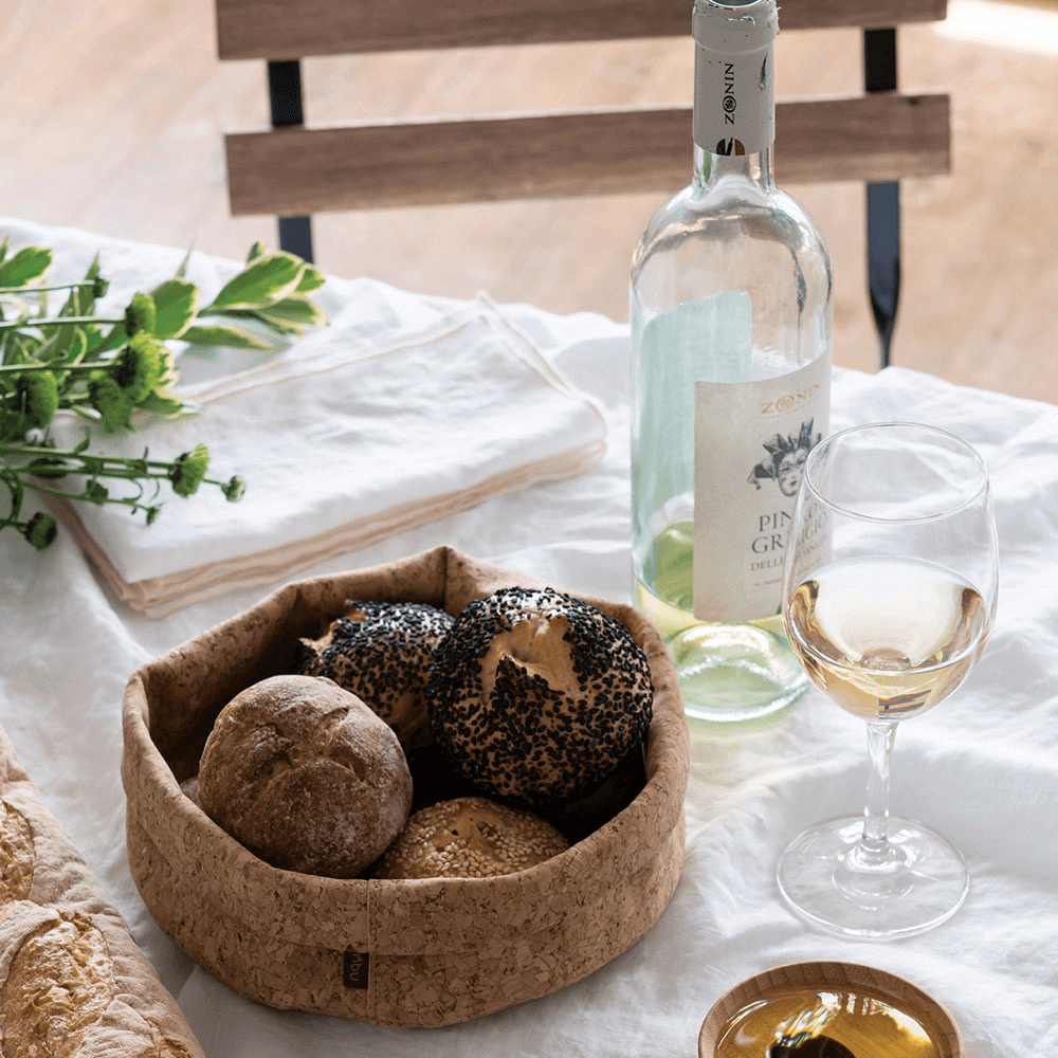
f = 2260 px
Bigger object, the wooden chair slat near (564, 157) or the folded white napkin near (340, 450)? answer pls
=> the wooden chair slat
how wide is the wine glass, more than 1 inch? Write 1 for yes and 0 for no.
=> 1
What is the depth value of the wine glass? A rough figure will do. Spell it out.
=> thirty inches
